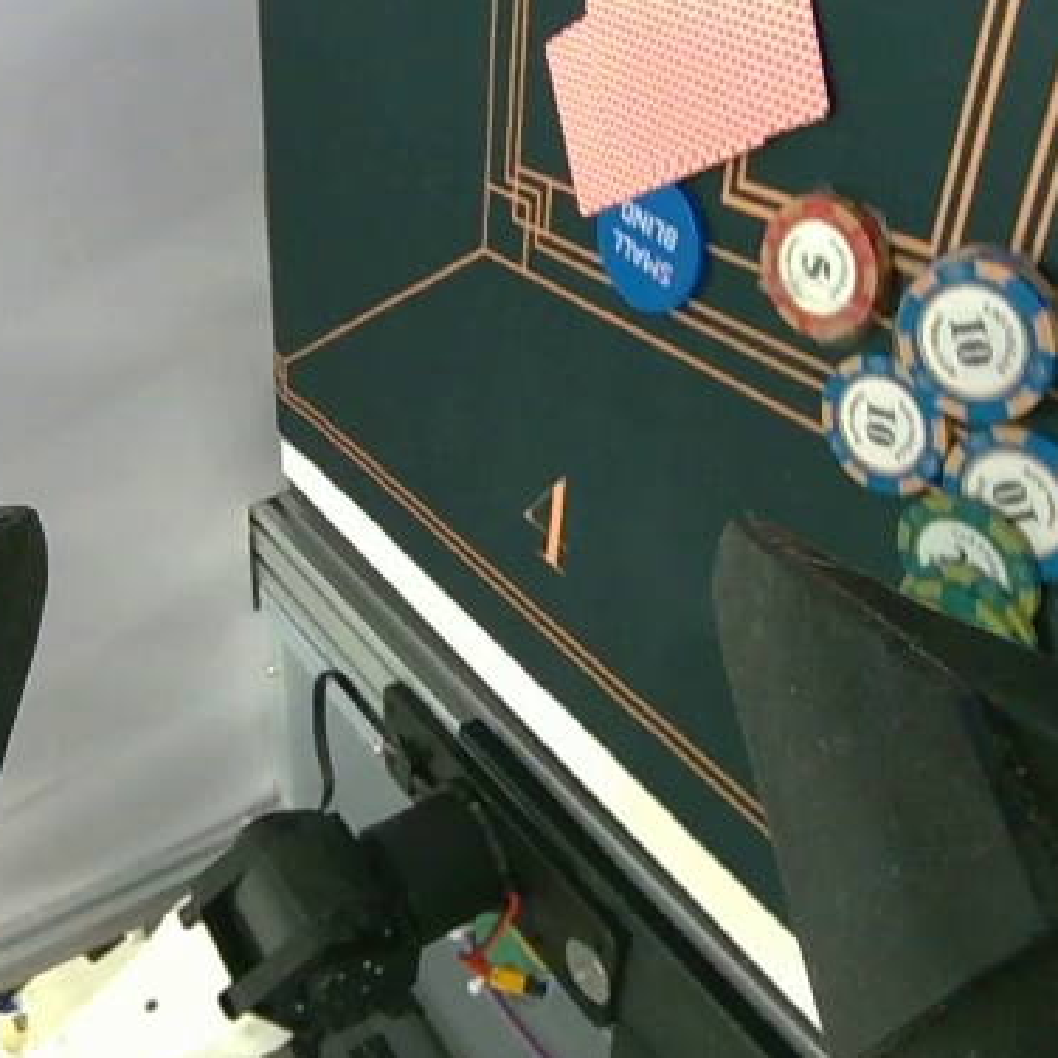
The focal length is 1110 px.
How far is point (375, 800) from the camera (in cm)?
71.9
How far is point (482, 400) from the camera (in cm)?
48.8
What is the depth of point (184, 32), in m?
0.609
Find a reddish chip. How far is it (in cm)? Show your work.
Position in the image: (823, 277)
Endpoints: (802, 334), (847, 200)
Apparent span = sqrt((847 - 802)**2 + (334 - 200)**2) = 141 px
True span ~ 4.0 cm
Distance = focal length * true span / apparent span = 1110 * 4.0 / 141 = 31.5 cm
